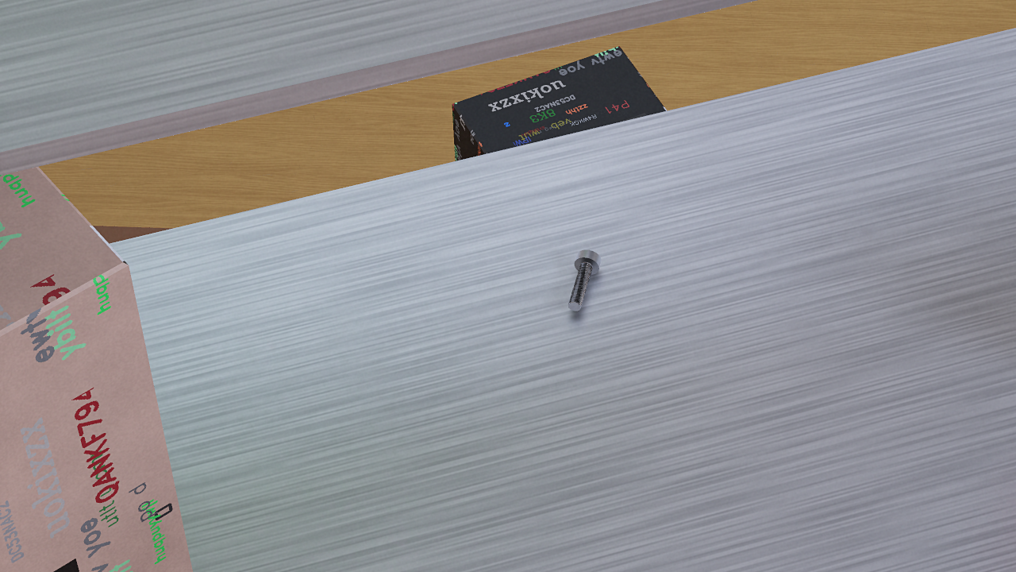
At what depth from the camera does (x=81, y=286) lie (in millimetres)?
511

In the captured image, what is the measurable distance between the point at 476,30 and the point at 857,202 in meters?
0.322

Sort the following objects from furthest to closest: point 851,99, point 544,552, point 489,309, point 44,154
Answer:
point 851,99 > point 489,309 > point 544,552 > point 44,154

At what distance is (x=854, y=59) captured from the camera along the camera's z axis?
7.790 feet

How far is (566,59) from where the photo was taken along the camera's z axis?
2.385 m

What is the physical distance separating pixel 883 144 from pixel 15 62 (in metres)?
0.381

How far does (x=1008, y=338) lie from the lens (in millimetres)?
718

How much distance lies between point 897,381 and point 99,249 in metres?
0.277

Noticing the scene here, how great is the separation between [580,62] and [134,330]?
37.5 cm

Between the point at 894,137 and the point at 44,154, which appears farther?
the point at 894,137

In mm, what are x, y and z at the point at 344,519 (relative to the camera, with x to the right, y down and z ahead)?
(-45, 64, 681)

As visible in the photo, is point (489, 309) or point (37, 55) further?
point (489, 309)

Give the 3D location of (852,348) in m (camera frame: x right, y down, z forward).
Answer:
(0.100, 0.018, 0.717)

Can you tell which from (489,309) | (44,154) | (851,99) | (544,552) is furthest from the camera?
(851,99)

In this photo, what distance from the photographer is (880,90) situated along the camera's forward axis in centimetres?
78.7

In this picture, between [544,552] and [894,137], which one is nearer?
[544,552]

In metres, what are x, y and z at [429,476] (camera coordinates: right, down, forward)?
(-0.022, 0.053, 0.690)

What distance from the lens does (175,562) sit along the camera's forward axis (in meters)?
0.592

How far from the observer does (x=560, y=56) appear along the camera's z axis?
238.8cm

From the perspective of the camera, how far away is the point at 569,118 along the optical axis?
85.9cm

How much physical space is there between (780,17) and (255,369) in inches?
69.18

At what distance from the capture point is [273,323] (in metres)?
0.728

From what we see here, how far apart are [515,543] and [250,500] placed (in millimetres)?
75
